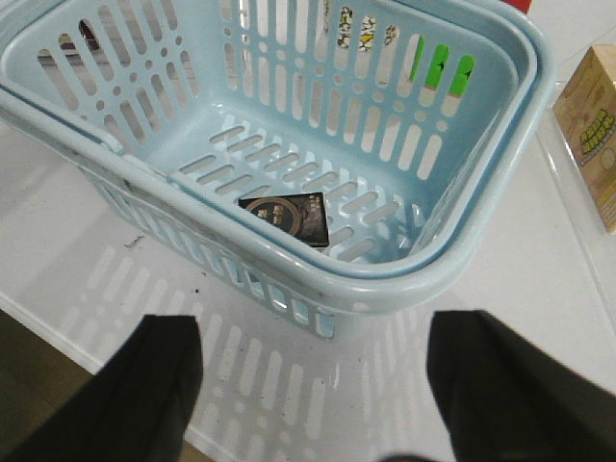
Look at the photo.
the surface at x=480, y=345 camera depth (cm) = 9.7
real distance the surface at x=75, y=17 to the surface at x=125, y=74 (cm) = 6.5
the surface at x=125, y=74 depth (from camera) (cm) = 38.5
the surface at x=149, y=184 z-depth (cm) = 22.5
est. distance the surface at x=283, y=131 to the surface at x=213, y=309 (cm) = 19.4
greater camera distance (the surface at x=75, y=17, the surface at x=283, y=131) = surface at x=283, y=131
